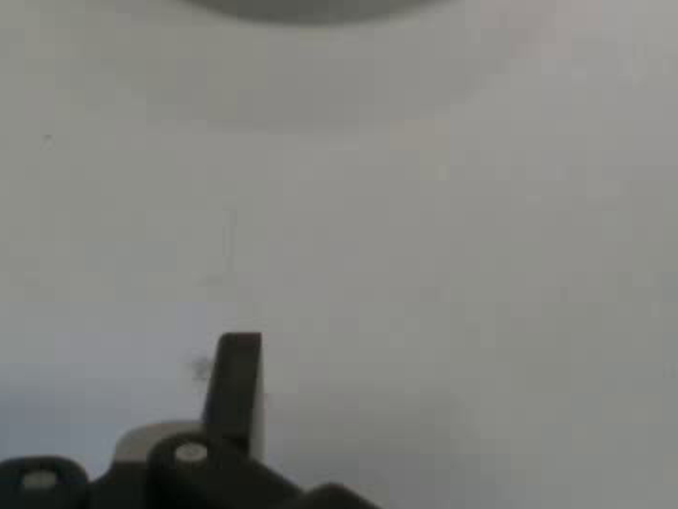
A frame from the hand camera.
1. For this image, is the point at [152, 61] less than 40 centimetres away from the camera?
yes
2. what is distance between the point at [439, 25] and the point at [78, 12]
No need to be exact. Write numbers in words.
nine centimetres
3. camera to the point at [411, 428] distance pls
No need to be exact. Write numbers in words.
thirty-two centimetres
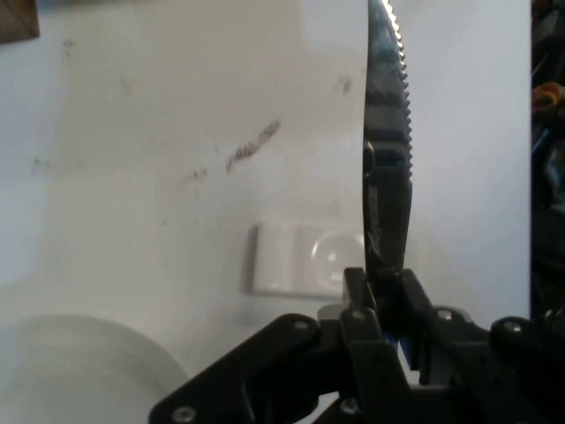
4. For this image, is the point at [378, 130] less than 10 centimetres away from the camera?
no
5. what is distance between the point at [41, 294] and the point at [63, 374]
No need to be exact. Write numbers in words.
five centimetres
6. camera to the knife at [389, 149] distance pls
No need to be exact. Write numbers in words.
sixteen centimetres
